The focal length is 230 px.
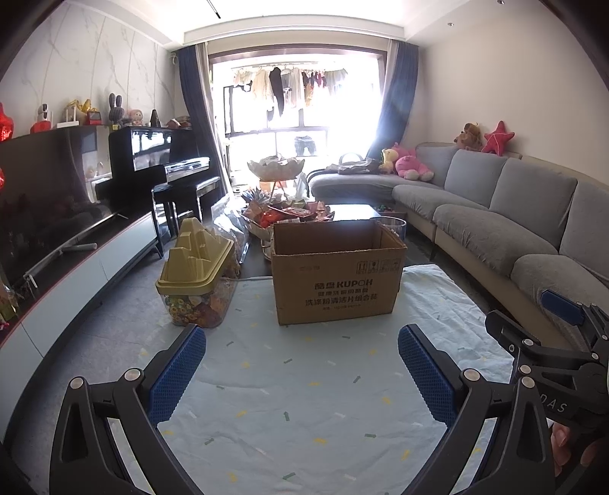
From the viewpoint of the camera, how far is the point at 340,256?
1.202 ft

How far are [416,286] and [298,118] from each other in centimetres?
421.0

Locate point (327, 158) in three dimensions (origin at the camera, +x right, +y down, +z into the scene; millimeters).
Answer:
(485, -1898, 4146)

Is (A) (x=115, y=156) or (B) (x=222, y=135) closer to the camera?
(A) (x=115, y=156)

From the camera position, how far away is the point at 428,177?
80.95 inches

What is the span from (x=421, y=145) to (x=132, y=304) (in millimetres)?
3324

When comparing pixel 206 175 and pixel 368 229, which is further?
pixel 206 175

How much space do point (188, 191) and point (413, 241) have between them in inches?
79.62

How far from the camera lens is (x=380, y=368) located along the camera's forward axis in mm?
329

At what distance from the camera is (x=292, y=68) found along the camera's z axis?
255.5 centimetres

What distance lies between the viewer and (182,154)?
227.0cm

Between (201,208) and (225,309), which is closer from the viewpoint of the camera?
(225,309)

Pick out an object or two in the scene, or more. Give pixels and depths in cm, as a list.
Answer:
- yellow-lidded snack tub (196, 274): 38.8 cm
- cardboard box (335, 274): 38.2 cm
- pale cloth (305, 400): 28.7 cm

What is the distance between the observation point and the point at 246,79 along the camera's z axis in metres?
2.67

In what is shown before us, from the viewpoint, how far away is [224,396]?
28.7cm

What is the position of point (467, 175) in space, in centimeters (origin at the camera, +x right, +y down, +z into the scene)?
(143.9, -72.3, 155.4)

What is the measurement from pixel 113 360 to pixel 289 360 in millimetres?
987

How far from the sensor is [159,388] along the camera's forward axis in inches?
2.49
